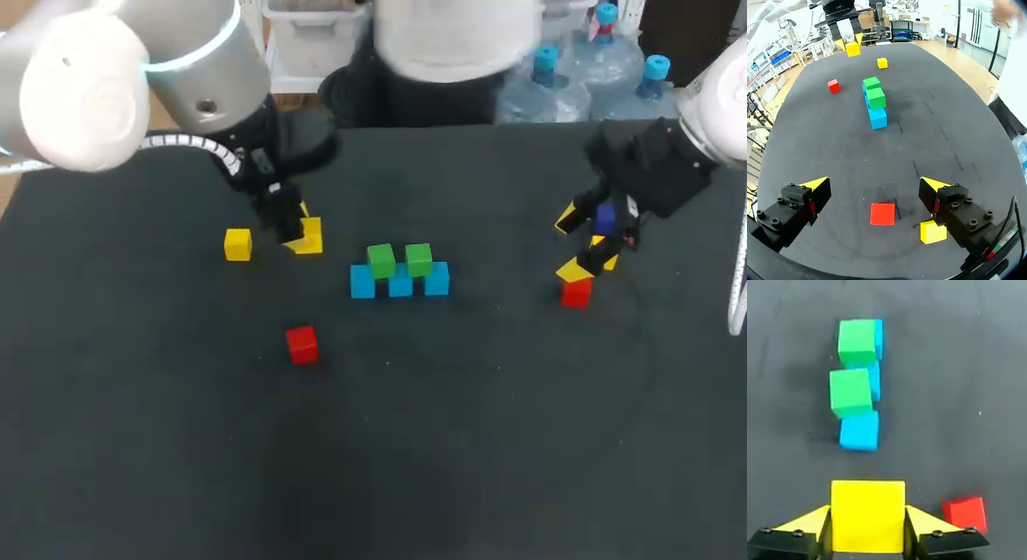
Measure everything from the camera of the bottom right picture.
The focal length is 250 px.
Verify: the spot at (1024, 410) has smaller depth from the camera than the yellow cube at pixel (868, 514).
No.
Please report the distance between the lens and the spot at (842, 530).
10.2 cm.
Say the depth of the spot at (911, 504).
22.3 cm.
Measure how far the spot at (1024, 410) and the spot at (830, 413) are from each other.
20.6 cm.
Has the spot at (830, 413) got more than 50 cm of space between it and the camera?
No.
